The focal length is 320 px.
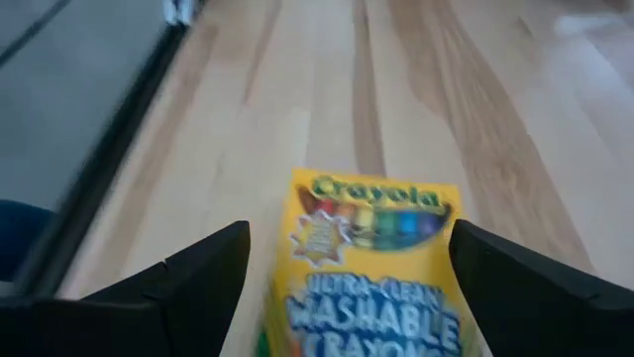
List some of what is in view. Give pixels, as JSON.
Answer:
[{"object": "flat yellow-green cardboard crayon box", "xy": [371, 263]}]

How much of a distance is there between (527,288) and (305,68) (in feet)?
0.617

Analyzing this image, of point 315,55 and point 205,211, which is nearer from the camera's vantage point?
point 205,211

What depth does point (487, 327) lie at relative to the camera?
86 millimetres

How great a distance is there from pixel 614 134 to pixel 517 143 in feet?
0.186

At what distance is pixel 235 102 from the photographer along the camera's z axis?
0.204 m

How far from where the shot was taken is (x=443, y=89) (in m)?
0.205

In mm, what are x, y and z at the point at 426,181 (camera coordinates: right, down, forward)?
(55, 1, 165)

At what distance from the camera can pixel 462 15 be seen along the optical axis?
0.255m

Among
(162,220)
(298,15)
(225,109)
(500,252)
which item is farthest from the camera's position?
(298,15)

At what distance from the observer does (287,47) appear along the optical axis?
0.235m

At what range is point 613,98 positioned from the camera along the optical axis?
0.196 m

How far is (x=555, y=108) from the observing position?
19.3 centimetres

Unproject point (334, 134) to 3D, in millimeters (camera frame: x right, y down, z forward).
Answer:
(9, -26, 186)

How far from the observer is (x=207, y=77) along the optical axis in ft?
0.718

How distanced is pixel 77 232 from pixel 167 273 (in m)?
0.116

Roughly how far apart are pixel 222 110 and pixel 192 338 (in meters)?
0.155

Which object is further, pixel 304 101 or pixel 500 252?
pixel 304 101
